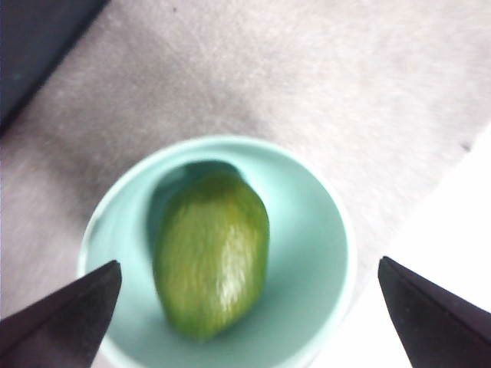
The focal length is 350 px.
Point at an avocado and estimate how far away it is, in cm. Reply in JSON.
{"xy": [211, 252], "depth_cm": 16.0}
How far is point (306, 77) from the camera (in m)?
0.200
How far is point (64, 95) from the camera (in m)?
0.178
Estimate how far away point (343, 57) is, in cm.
20.2
